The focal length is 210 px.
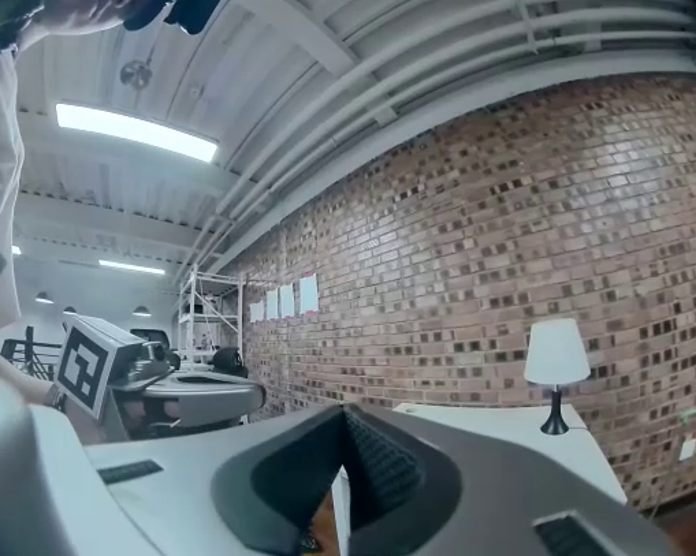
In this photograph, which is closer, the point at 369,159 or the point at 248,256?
the point at 369,159

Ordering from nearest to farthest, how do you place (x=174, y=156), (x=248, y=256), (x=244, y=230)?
1. (x=174, y=156)
2. (x=248, y=256)
3. (x=244, y=230)

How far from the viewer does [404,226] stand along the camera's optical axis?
1128 mm

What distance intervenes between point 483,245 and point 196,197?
2.97 meters

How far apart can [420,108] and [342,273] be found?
49.55 inches

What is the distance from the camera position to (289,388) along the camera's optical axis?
153.0 centimetres

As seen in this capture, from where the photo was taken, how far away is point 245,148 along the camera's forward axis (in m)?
1.66

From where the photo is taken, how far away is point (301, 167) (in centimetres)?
154.0

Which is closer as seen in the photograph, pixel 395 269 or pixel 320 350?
pixel 395 269

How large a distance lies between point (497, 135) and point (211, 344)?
300.5cm

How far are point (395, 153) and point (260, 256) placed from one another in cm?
166.4

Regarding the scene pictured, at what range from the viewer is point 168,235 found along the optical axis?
8.320 feet

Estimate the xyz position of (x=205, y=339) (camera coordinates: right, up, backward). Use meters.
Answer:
(-1.743, -0.726, -2.152)

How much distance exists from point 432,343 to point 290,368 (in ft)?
3.82

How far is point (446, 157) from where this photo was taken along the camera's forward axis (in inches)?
40.02

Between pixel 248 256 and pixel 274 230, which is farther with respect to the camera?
pixel 248 256

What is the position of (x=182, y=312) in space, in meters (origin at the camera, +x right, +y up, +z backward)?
(-2.256, -0.428, -2.336)

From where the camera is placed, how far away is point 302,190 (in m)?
1.82

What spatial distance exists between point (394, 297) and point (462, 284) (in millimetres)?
361

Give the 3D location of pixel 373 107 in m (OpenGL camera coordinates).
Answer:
(0.164, 1.091, -1.117)

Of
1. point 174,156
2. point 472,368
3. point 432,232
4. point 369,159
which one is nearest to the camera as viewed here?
point 472,368

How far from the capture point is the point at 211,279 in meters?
2.04

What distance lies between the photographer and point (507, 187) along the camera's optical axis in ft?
2.62
